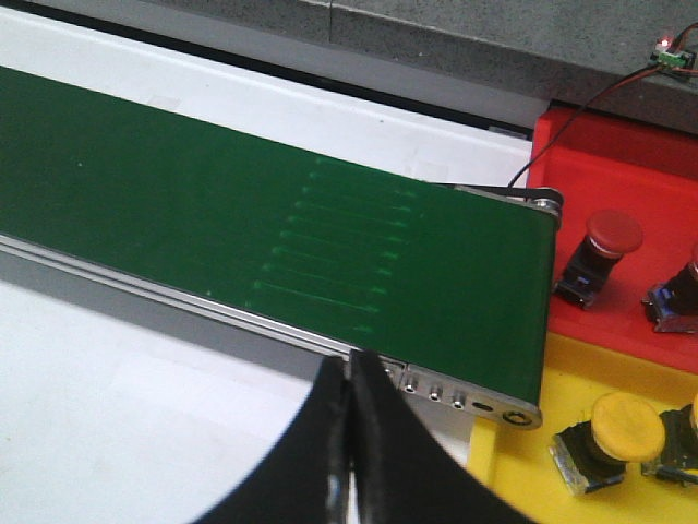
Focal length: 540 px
Query: Is the surface at [278, 498] or the surface at [217, 155] the nearer one?
Result: the surface at [278, 498]
Query: What's the camera's distance to the surface at [319, 393]? Measure in metres.
Result: 0.093 metres
Query: In the actual world, the surface at [219, 299] is how far from the surface at [144, 437]? Measure in metres.
Result: 0.105 metres
Query: Depth of the surface at [144, 437] from the viewer? Measure in metres.
Result: 0.348 metres
